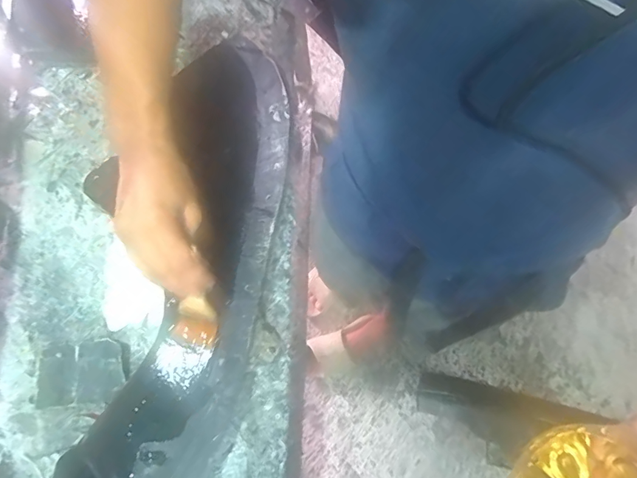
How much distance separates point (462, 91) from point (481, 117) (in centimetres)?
2.2

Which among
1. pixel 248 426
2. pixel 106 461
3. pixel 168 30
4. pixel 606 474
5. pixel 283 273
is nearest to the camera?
pixel 606 474

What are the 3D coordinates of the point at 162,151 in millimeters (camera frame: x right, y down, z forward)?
(-140, -78, 357)

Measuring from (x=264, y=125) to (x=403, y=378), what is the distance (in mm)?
926

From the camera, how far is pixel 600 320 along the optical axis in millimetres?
1247

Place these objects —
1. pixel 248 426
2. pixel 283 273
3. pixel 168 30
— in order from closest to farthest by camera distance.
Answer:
1. pixel 168 30
2. pixel 248 426
3. pixel 283 273

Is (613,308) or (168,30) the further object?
(613,308)

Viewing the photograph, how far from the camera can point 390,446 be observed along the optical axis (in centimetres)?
112.8

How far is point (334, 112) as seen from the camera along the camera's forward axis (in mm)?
1438

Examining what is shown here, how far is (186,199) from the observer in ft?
1.19

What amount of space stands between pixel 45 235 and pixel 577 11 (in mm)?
600

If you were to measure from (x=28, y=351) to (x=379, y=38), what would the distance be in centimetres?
53.6

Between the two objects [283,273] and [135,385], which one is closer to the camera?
[135,385]

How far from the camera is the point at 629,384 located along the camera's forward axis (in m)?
1.14

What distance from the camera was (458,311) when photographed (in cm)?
52.2

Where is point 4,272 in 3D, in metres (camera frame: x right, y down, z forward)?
(-0.406, 0.044, 0.514)

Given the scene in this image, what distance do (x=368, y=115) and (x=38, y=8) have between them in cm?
53.5

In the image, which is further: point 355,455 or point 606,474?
point 355,455

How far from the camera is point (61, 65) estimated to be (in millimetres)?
583

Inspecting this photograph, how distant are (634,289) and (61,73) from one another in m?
1.60

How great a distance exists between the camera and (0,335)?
0.50 m

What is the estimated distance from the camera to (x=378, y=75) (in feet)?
0.97

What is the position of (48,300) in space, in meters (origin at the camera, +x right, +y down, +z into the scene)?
(-0.343, 0.078, 0.503)
